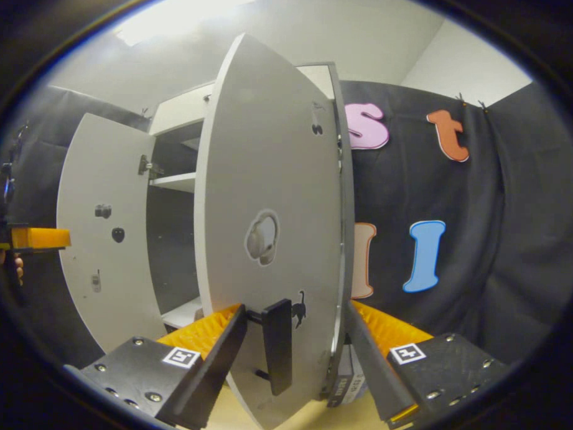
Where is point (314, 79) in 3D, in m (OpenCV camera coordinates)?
(0.062, -0.361, 0.361)

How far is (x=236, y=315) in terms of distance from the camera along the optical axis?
12.4 cm

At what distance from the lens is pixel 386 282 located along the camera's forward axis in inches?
23.16

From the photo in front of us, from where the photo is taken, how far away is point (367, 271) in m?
0.607

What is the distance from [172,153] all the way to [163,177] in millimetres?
137

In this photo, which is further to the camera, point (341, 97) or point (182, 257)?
point (182, 257)

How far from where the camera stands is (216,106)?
0.129 m

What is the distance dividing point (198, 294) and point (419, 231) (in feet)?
2.749

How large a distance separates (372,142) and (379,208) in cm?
26.9

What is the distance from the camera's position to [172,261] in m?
0.548

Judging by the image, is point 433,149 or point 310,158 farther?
point 433,149

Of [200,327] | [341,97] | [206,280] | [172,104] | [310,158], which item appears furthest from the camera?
[172,104]

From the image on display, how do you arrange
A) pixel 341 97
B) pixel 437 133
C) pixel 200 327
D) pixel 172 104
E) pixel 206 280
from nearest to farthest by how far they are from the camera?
pixel 200 327 → pixel 206 280 → pixel 341 97 → pixel 172 104 → pixel 437 133

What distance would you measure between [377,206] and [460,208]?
34.0cm

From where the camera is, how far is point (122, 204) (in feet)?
1.215

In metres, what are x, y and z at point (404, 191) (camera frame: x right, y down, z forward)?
(0.394, -0.091, 0.579)

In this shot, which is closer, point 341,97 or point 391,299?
point 341,97

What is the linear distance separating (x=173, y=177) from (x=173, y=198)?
139mm

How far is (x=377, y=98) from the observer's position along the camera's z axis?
2.087ft

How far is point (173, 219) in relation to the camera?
570 millimetres

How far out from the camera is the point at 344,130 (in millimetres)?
330

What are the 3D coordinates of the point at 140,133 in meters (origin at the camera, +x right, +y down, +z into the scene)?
(-0.406, -0.262, 0.401)

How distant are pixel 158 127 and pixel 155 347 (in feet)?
2.024
